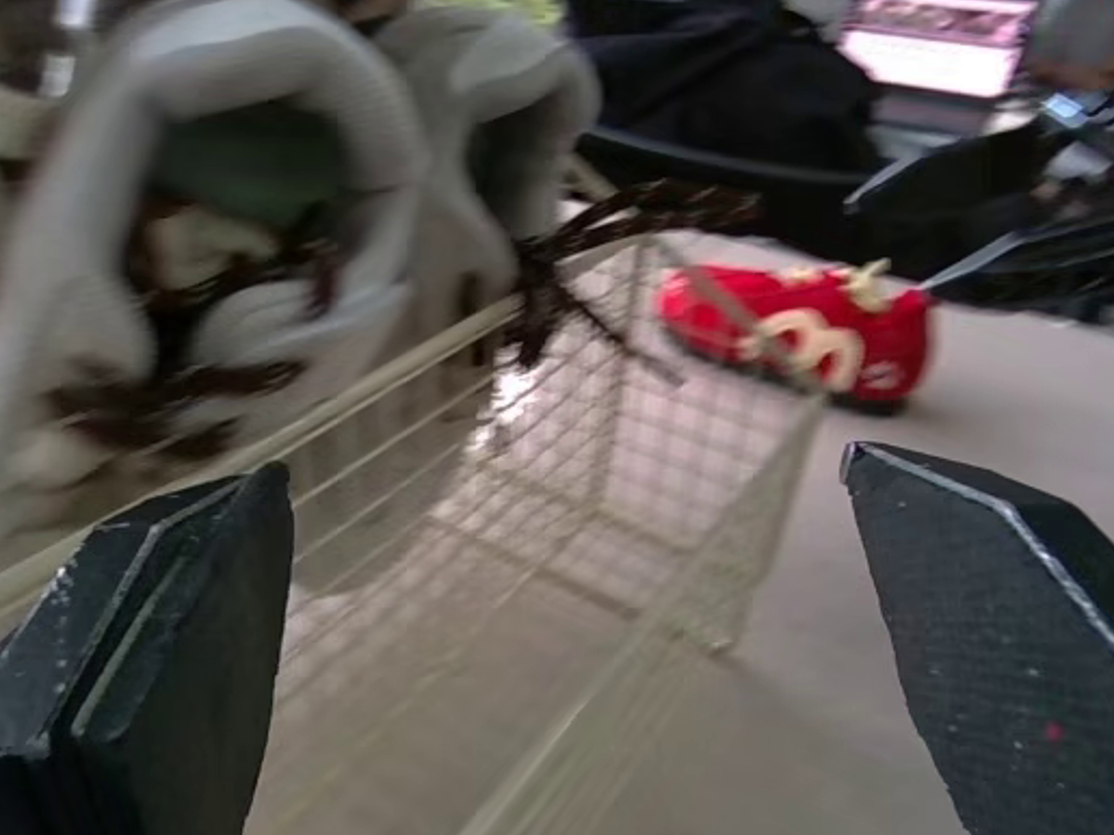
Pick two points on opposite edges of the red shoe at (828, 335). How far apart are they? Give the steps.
Real span ≈ 13.7 cm
Edge pixels: (675, 335), (929, 335)
Apparent span = 929 − 675 = 254 px
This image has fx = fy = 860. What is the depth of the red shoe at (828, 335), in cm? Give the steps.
Distance from the camera = focal length × real span / apparent span = 860 × 13.7 / 254 = 46.4 cm
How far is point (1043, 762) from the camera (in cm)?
6.7
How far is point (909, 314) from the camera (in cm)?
47.3
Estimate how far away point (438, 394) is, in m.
0.22
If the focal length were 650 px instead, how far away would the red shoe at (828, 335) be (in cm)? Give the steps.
Distance from the camera = focal length × real span / apparent span = 650 × 13.7 / 254 = 35.1 cm
